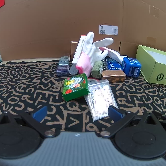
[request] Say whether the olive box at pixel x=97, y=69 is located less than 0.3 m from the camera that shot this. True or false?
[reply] true
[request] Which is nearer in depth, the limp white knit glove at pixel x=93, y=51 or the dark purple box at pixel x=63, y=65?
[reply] That's the limp white knit glove.
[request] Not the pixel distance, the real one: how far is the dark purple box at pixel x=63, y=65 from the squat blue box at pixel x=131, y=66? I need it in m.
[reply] That's roughly 0.228 m.
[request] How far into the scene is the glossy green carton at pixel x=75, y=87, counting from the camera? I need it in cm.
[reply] It's 21.3 cm away.
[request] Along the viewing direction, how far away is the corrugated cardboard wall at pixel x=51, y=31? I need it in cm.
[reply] 34.4 cm or so.
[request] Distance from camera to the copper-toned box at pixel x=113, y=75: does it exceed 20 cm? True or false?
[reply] true
